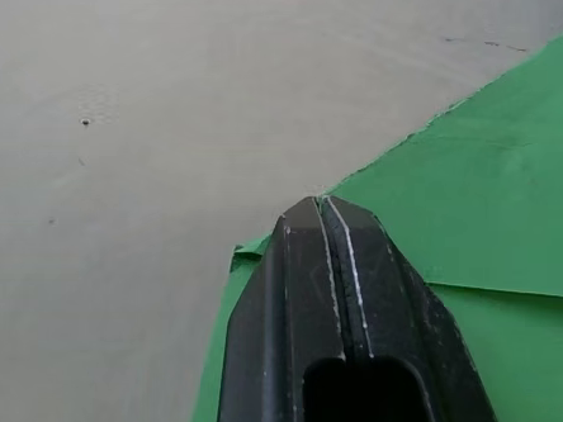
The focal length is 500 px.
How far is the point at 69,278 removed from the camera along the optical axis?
0.105 meters

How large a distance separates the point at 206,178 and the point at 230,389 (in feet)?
0.198

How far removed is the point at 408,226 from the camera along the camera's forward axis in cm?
10.2

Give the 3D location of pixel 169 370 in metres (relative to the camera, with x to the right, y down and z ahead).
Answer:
(-0.021, 0.029, 0.094)

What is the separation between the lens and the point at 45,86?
5.14 inches

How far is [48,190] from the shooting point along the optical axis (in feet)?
0.379

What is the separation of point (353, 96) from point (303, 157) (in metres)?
0.021

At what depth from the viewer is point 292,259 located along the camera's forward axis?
2.77 inches

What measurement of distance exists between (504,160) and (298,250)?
0.190ft

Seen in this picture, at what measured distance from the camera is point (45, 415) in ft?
0.300

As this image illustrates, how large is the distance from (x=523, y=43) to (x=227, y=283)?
94mm

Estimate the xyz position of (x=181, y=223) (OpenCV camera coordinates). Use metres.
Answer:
(-0.022, 0.003, 0.109)

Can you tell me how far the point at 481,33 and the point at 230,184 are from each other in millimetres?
76

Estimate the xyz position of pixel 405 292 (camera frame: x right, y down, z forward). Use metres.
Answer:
(0.016, 0.011, 0.066)

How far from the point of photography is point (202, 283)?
0.334ft

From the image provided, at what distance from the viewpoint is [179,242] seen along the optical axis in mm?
107

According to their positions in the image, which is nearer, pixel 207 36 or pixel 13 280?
pixel 13 280

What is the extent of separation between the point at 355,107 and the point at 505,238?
0.046m

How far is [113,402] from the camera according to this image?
9.2 centimetres
